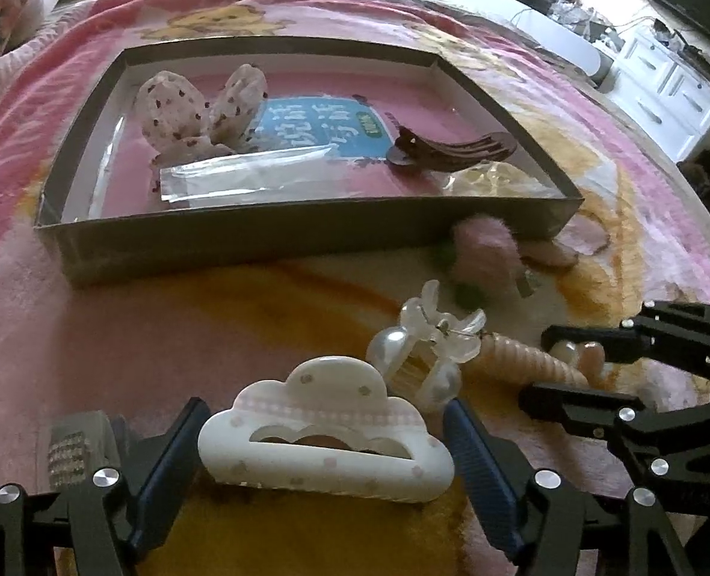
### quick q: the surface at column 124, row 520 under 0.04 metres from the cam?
No.

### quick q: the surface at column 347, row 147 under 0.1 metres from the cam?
No.

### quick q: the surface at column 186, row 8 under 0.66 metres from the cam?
Yes.

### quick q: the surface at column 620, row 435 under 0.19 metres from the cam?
Yes.

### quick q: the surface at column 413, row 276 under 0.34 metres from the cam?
Yes.

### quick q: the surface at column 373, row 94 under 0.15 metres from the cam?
No.

